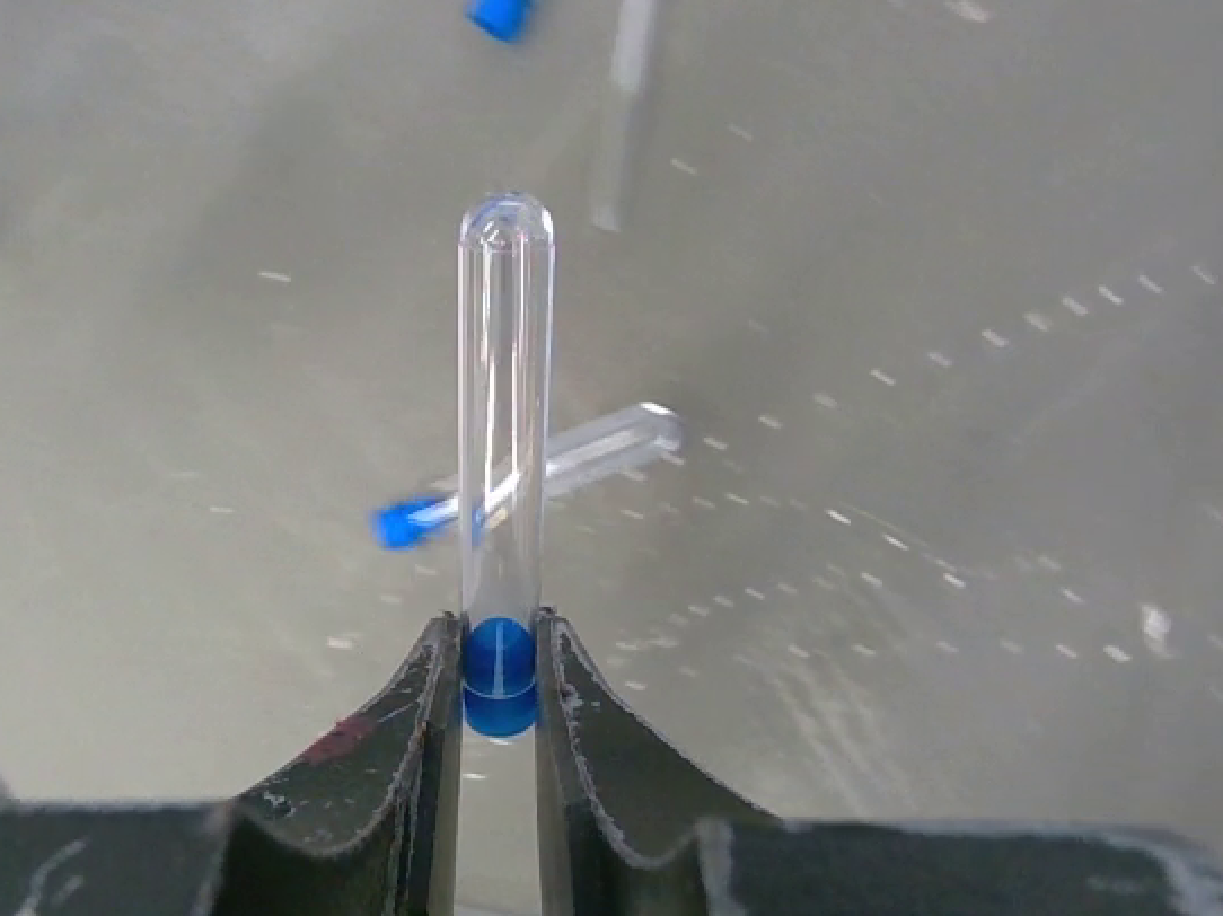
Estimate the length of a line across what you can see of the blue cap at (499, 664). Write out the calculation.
Real size ~ 2.0 cm
Endpoints: (499, 619), (499, 736)
Size in the image = 736 - 619 = 117 px
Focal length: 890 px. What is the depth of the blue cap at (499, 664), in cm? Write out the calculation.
Distance = focal length * real size / size in the image = 890 * 2.0 / 117 = 15.2 cm
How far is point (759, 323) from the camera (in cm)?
23.4
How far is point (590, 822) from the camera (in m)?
0.069
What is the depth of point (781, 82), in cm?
22.8
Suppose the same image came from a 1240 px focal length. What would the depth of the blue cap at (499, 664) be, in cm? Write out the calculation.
Distance = focal length * real size / size in the image = 1240 * 2.0 / 117 = 21.2 cm
